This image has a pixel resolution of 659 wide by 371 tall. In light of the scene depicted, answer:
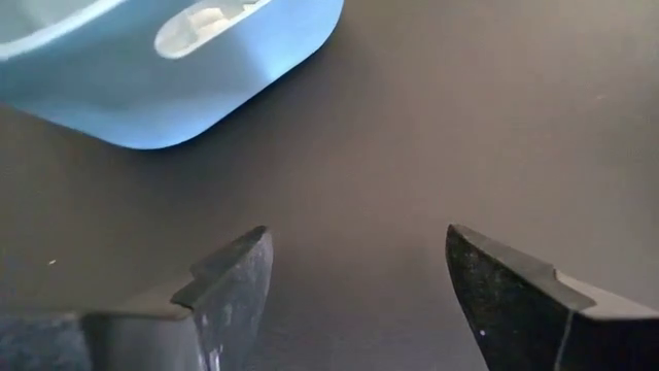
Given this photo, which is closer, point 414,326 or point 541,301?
point 541,301

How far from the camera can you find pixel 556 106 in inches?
5.99

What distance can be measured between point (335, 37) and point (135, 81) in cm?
9.9

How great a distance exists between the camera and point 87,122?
10.6 centimetres

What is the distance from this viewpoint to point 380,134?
150 mm

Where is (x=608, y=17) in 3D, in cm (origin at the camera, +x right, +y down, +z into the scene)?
(13.9, -8.4, 16.6)

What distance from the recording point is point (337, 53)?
0.163m

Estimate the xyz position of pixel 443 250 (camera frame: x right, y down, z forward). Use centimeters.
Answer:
(4.6, 2.6, 13.5)

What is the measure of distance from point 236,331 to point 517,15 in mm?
189

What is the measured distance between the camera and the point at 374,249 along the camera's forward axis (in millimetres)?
135

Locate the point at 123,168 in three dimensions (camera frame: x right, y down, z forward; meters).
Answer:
(-0.092, -0.008, 0.148)

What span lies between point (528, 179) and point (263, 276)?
118 mm

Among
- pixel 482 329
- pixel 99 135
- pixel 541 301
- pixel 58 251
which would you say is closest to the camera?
pixel 541 301

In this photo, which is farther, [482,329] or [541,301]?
[482,329]

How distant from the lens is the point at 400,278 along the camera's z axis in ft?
0.433

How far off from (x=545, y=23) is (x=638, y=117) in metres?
0.062

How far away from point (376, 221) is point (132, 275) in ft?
0.334

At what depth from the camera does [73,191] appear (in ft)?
0.478

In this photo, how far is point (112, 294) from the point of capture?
133mm

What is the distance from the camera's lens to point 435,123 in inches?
5.95

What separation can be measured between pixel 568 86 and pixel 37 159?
0.247 metres

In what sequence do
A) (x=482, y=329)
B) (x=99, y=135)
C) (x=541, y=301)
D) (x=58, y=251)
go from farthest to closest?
(x=58, y=251), (x=99, y=135), (x=482, y=329), (x=541, y=301)
